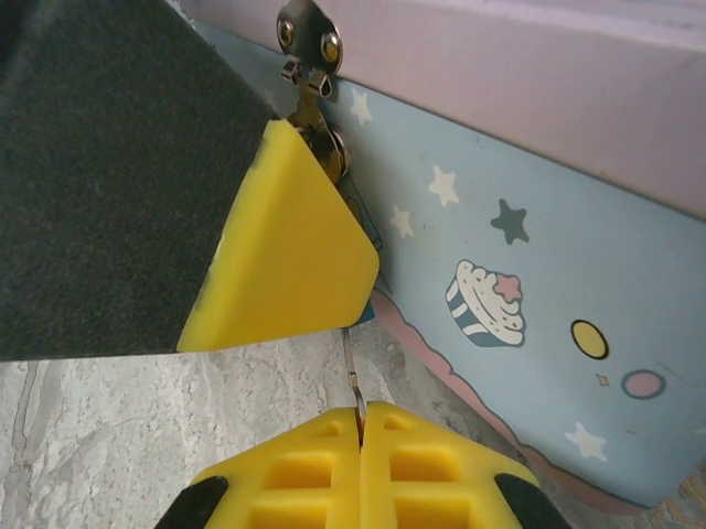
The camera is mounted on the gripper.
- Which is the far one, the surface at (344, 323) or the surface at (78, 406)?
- the surface at (78, 406)
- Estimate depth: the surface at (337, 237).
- 7 cm
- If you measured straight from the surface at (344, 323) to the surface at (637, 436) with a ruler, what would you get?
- 5 cm
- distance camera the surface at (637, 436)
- 7 cm
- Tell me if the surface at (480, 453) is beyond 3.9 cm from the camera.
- yes
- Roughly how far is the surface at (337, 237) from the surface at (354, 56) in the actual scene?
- 3 cm
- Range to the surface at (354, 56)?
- 7 cm
